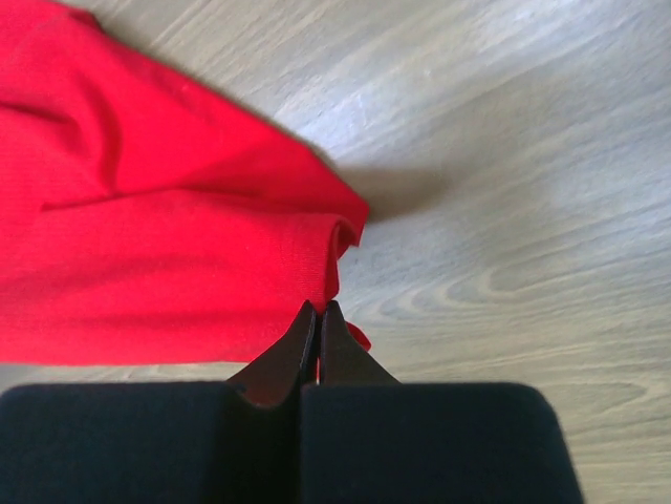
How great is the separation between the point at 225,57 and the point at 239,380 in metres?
0.197

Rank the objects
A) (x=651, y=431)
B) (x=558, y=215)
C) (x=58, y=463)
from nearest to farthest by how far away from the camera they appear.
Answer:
(x=58, y=463), (x=558, y=215), (x=651, y=431)

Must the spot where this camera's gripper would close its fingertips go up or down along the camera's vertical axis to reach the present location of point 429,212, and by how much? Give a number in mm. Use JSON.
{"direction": "up", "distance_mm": 41}

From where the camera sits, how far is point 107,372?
0.385 meters

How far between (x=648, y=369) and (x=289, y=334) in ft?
0.621

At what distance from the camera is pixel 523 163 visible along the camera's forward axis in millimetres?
185

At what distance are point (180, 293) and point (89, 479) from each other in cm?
26.9

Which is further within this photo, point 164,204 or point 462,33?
point 164,204

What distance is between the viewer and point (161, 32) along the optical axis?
23.0 centimetres

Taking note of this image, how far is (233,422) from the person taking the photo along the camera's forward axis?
0.040 metres

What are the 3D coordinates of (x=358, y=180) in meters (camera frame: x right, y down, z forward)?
(0.010, -0.039, 0.219)

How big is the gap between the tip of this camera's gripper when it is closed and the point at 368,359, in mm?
60

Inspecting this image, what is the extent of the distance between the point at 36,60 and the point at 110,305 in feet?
0.542

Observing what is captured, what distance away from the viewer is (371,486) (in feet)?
0.095

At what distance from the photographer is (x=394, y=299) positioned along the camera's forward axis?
0.779ft

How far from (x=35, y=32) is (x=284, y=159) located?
17.4 cm

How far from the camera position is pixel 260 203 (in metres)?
0.242

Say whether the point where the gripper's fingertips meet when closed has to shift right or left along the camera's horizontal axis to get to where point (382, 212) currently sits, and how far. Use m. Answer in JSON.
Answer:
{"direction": "right", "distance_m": 0.029}

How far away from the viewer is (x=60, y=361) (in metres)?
0.334

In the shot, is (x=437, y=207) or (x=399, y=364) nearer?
(x=437, y=207)

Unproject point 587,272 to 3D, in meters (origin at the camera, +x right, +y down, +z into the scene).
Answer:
(0.117, 0.009, 0.192)

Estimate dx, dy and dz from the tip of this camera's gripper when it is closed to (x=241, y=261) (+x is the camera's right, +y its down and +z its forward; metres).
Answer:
(-0.055, -0.015, 0.112)

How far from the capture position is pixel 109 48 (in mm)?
236

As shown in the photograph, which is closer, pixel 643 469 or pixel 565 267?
pixel 565 267

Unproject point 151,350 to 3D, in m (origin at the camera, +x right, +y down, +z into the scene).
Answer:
(-0.140, 0.072, 0.306)

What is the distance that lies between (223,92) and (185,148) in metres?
0.044

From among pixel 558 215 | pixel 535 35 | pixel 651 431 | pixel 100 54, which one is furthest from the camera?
pixel 100 54
